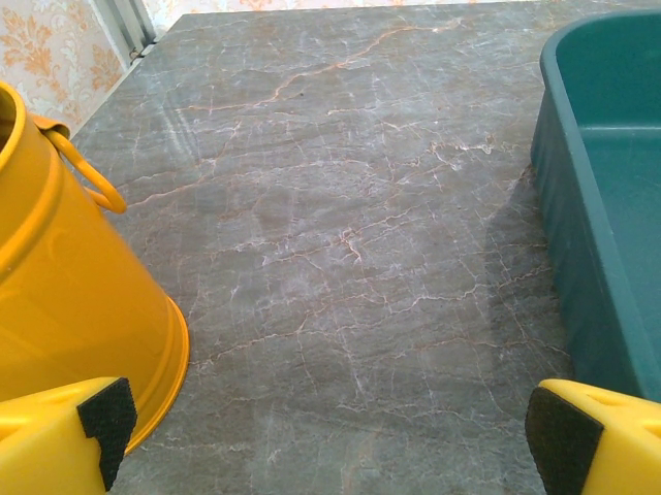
Input: According to the camera on the gripper, do we move up or down to point at the dark teal tub @ <604, 275>?
Output: up
Input: What distance along the pointing axis separates the jaws from the dark teal tub @ <604, 275> (millimetres)? No need to be exact. Leave out the unit.
Output: 31
Input: The dark teal tub @ <604, 275>, left or right of the fingertips, and how much (millimetres)? No need to be exact.
Output: right 77
